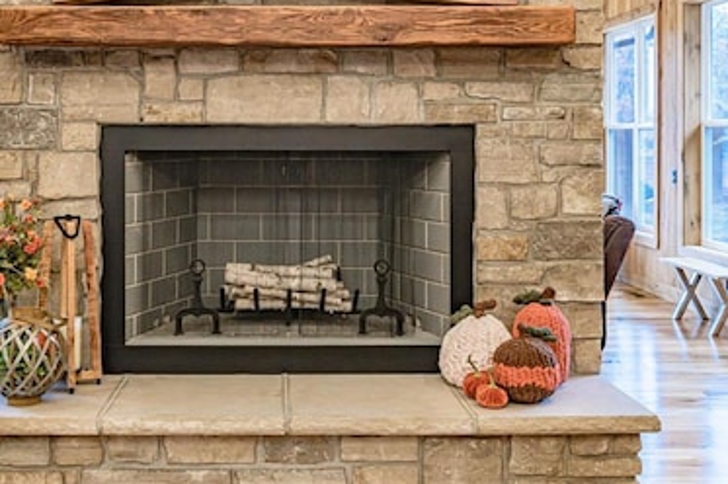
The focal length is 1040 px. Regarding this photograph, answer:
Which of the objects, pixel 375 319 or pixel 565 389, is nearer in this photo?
pixel 565 389

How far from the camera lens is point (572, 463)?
310cm

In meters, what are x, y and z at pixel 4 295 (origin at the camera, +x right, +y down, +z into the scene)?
(-1.12, 0.17, 3.18)

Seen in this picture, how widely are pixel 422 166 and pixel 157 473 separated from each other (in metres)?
1.49

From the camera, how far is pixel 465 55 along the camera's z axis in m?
3.54

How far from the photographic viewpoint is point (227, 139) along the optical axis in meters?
3.50

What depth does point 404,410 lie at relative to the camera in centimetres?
312

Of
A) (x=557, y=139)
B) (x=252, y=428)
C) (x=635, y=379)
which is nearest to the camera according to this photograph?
(x=252, y=428)

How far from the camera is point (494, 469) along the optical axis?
10.1ft

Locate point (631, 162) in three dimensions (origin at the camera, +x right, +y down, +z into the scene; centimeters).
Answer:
(234, -70, 931)

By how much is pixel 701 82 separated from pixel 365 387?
205 inches

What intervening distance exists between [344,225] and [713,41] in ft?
15.1

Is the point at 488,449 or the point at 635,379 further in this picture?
the point at 635,379

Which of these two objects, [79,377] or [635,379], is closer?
[79,377]

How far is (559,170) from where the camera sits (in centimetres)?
360

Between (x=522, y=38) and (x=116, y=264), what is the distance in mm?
1555

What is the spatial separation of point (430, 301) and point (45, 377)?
4.56ft

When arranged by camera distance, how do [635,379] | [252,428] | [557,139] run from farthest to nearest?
[635,379] → [557,139] → [252,428]

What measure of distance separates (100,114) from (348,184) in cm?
101

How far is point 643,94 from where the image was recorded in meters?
8.88

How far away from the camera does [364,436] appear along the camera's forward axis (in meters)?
3.02

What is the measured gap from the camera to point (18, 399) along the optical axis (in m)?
3.06

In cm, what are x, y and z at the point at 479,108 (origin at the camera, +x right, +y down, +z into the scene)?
(39, -46, 356)
